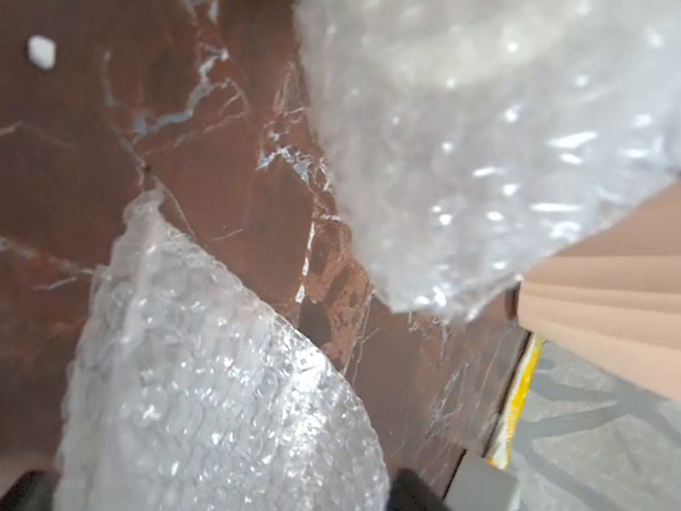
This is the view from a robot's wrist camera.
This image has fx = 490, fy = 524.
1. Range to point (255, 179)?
Approx. 14.0 cm
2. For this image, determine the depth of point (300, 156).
Approx. 15.8 cm
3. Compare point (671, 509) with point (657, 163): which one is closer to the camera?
Point (657, 163)
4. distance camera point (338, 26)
Approx. 10.3 cm
